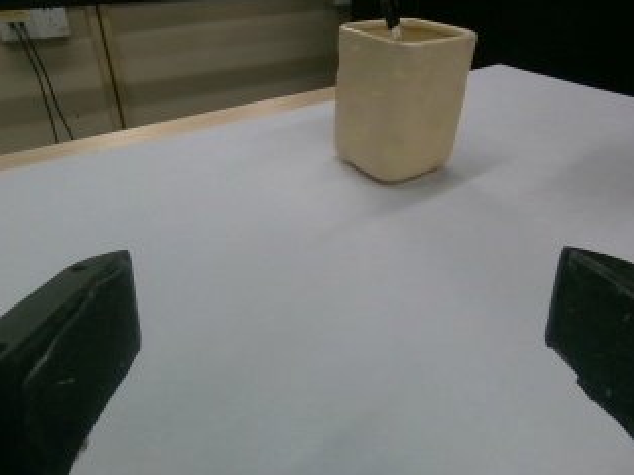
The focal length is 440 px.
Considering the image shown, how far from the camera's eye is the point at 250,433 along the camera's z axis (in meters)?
0.180

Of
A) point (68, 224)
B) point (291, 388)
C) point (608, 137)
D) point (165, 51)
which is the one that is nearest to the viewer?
point (291, 388)

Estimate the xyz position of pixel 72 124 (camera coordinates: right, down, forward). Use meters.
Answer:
(-0.760, -0.350, 1.330)

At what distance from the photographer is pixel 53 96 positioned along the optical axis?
1261 mm

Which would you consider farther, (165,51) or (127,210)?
(165,51)

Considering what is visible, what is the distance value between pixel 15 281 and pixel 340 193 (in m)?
0.225

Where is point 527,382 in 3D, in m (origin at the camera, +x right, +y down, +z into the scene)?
(0.097, 0.067, 0.206)

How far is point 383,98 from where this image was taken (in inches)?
12.54

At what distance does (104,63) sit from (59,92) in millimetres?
159

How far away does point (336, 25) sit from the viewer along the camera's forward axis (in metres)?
1.822

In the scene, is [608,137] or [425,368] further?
[608,137]

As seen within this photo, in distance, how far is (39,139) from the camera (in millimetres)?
1284

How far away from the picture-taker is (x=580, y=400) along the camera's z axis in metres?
0.199

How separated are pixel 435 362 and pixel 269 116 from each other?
0.344m

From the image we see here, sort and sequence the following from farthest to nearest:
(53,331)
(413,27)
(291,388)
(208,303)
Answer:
(413,27)
(208,303)
(291,388)
(53,331)

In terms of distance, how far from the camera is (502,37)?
1.198 metres

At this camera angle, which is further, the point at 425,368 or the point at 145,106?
the point at 145,106

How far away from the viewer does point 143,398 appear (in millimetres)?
191

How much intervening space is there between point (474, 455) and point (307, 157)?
0.925 ft

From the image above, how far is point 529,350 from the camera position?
8.75 inches

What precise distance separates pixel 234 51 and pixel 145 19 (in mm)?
335

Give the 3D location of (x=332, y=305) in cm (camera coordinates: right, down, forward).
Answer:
(0.8, 3.7, 24.4)

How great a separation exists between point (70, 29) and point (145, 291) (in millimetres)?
1305
